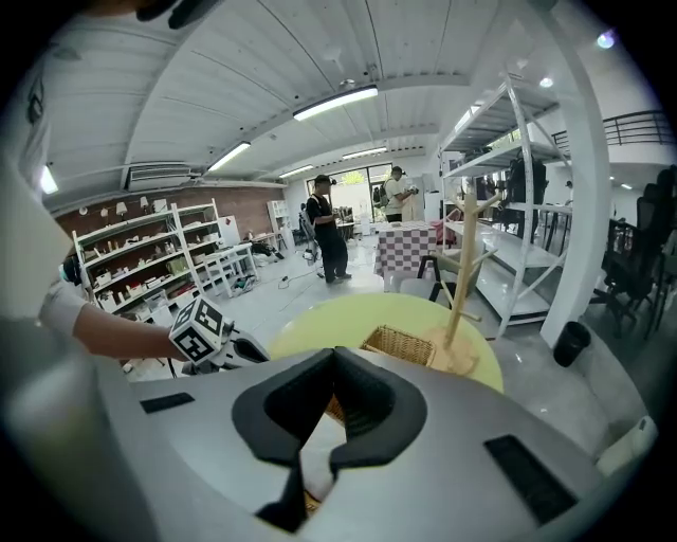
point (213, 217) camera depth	3313 mm
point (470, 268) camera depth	240 mm
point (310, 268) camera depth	3338 mm
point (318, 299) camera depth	2182 mm
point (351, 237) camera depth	5281 mm
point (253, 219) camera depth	4919 mm
